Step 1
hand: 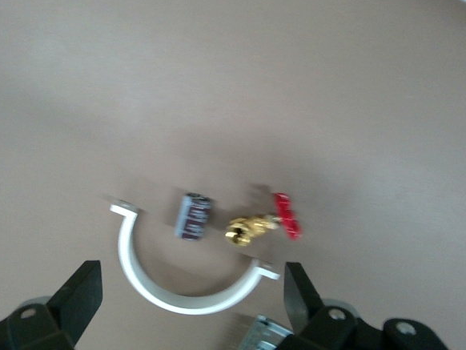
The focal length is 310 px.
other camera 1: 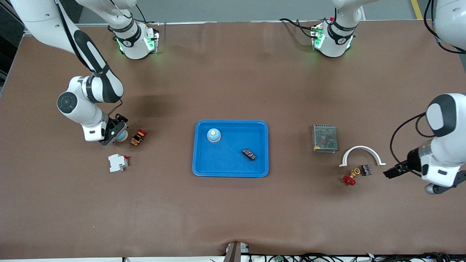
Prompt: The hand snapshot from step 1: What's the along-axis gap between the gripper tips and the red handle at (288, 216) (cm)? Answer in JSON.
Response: {"estimate_cm": 15.6}

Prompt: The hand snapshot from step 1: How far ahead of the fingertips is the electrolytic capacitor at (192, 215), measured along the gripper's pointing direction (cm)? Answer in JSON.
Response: {"estimate_cm": 17.1}

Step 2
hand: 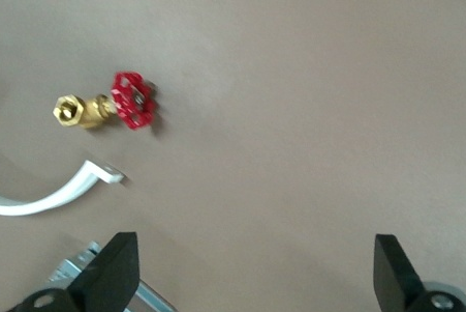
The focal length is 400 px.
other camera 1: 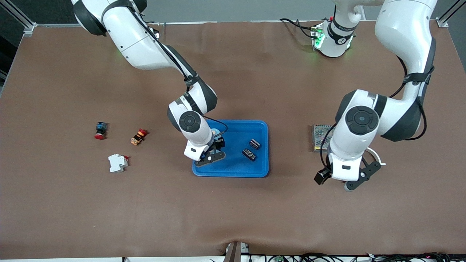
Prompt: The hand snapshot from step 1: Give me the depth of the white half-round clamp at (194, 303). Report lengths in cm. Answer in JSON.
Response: {"estimate_cm": 36.2}

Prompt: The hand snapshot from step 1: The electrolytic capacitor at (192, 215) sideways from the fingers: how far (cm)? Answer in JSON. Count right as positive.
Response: {"right_cm": -1.1}

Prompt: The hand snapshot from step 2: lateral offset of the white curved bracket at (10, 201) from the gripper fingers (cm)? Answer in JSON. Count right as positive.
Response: {"right_cm": -23.8}

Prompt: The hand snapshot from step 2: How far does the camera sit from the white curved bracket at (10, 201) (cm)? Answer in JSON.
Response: {"estimate_cm": 36.2}

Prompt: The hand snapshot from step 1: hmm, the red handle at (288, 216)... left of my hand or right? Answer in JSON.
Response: {"estimate": "right"}

